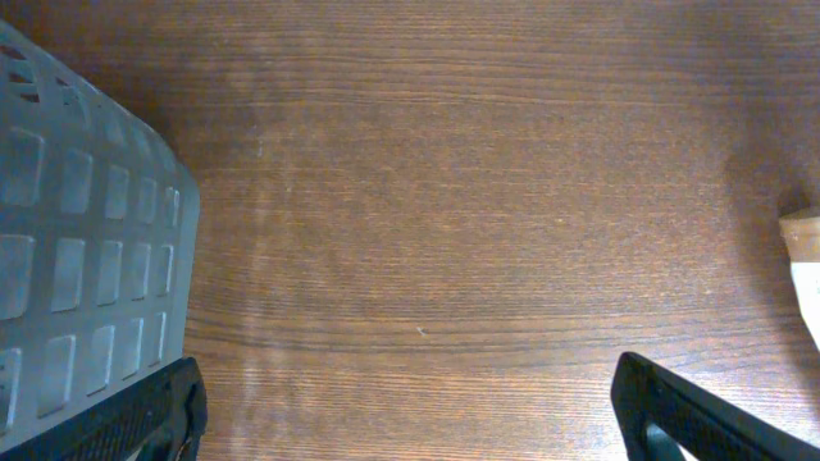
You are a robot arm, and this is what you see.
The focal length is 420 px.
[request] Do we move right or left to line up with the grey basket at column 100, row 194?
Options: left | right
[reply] left
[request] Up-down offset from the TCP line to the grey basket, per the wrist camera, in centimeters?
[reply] up: 1.1 centimeters
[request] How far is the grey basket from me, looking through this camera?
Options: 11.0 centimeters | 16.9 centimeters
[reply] 16.9 centimeters
